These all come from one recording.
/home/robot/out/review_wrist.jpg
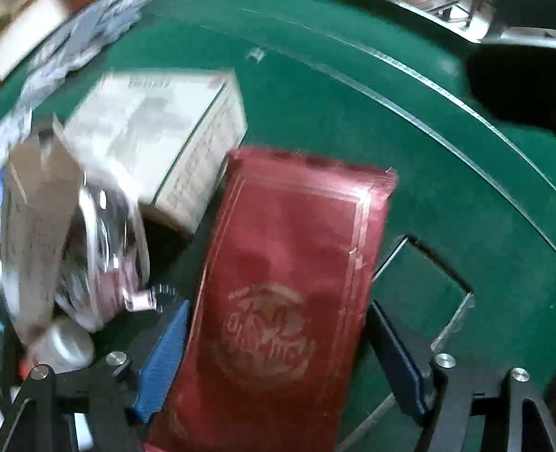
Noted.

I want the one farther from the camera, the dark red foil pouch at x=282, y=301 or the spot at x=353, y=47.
the spot at x=353, y=47
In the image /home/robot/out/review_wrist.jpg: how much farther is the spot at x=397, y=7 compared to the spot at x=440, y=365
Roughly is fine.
16 cm
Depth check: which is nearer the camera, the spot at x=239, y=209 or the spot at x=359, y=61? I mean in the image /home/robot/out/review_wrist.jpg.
the spot at x=239, y=209
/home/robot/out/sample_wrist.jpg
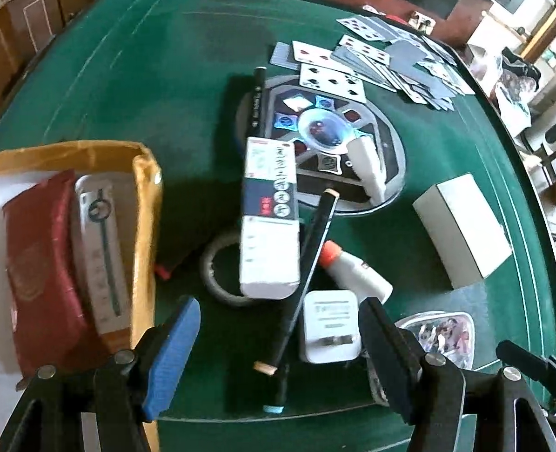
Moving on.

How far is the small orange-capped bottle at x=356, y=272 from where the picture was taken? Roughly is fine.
20 cm
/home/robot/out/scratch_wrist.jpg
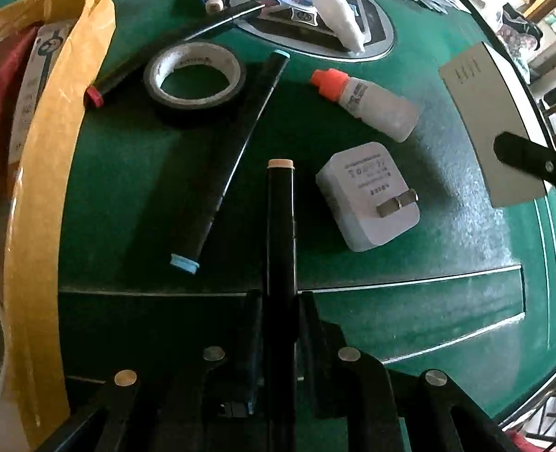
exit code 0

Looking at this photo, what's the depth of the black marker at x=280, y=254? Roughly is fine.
12 cm
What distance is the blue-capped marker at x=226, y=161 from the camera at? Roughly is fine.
14 cm
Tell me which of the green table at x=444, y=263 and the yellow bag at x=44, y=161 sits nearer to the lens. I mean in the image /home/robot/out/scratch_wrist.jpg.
the yellow bag
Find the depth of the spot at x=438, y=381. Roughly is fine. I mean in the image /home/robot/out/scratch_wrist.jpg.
6 cm
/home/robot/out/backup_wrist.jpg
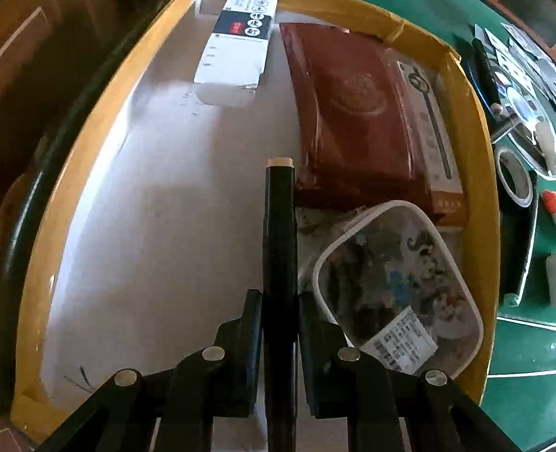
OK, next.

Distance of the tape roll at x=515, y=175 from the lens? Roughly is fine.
19 cm
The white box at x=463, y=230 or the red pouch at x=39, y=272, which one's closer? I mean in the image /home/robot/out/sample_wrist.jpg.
the red pouch
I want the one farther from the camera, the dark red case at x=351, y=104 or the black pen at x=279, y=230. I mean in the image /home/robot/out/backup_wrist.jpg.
the dark red case
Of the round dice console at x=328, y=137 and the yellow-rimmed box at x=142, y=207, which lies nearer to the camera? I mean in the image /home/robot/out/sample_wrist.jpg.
the yellow-rimmed box
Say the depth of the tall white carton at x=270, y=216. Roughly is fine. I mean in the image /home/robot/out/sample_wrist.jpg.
18 cm
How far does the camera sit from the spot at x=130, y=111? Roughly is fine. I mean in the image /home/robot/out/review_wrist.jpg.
12 cm
